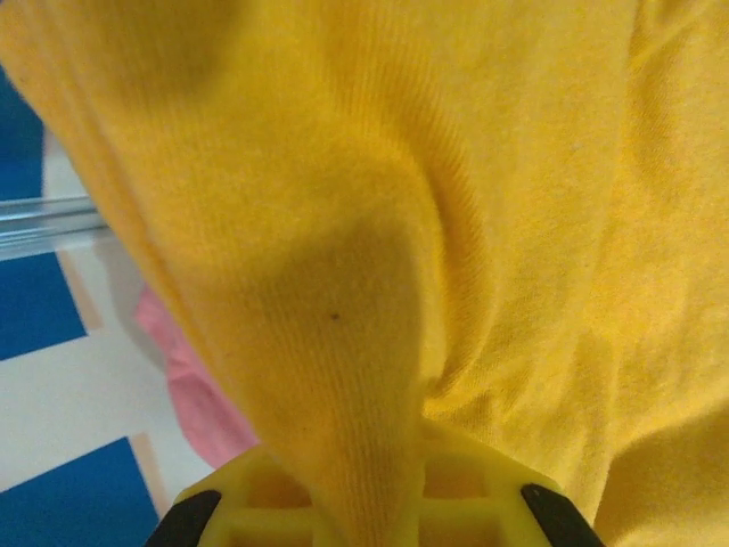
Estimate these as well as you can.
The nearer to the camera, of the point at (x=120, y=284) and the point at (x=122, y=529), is the point at (x=122, y=529).
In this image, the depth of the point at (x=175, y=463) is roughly 43.5 centimetres.
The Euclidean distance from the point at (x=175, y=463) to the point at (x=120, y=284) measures 19.7 centimetres.
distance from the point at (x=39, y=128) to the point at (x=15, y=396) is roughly 23.3 centimetres
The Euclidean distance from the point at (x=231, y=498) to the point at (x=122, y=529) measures 42.9 centimetres.
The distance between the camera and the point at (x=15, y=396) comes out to 39.1 centimetres.
